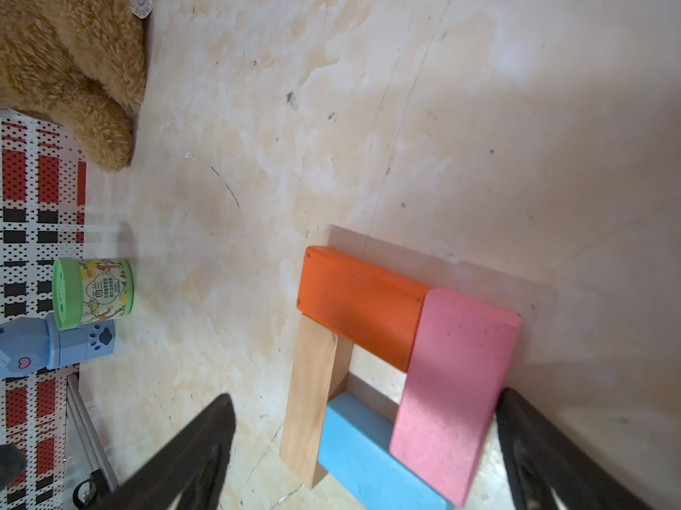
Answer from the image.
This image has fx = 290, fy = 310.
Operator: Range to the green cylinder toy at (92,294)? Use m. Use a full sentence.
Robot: The distance from the camera to the green cylinder toy at (92,294) is 0.299 meters.
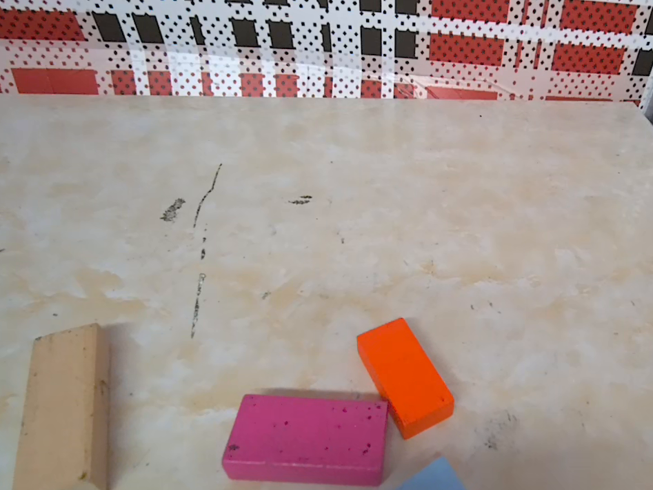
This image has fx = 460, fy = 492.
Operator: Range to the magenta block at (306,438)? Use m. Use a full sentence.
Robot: The distance from the camera to the magenta block at (306,438) is 0.186 meters.
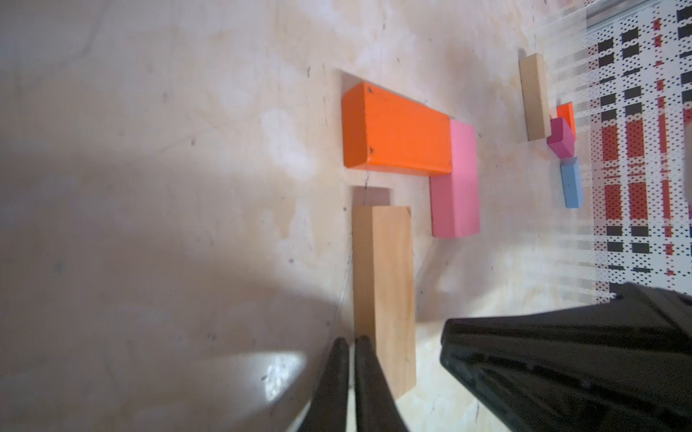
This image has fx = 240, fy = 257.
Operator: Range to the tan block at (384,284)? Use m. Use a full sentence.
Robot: The distance from the camera to the tan block at (384,284) is 0.097 meters.
